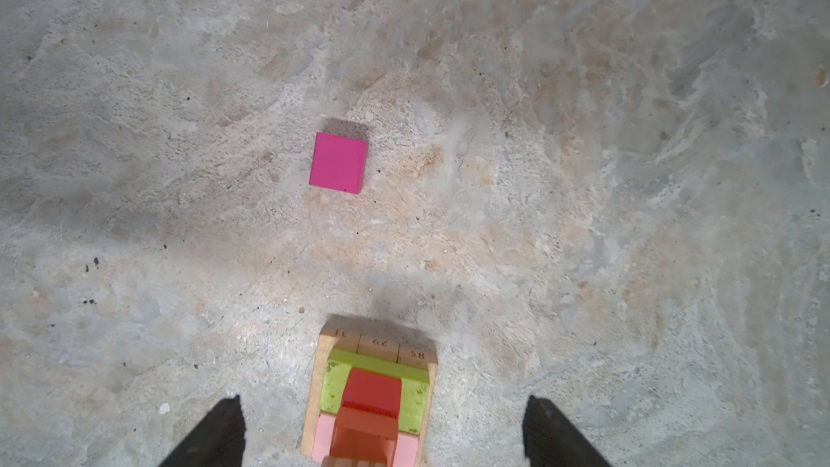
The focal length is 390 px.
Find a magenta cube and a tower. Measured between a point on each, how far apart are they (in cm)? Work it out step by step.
Magenta cube: pixel (338, 161), depth ≈ 22.9 cm
Tower: pixel (367, 417), depth ≈ 18.9 cm
Gap across the image ≈ 12.0 cm
Depth gap = 22.9 − 18.9 = 4.0 cm
Straight-line distance = √(gap across the image² + depth gap²) = √(12.0² + 4.0²) = 12.6 cm
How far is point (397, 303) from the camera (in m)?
0.248
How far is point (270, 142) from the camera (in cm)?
24.7
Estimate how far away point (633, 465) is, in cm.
24.5
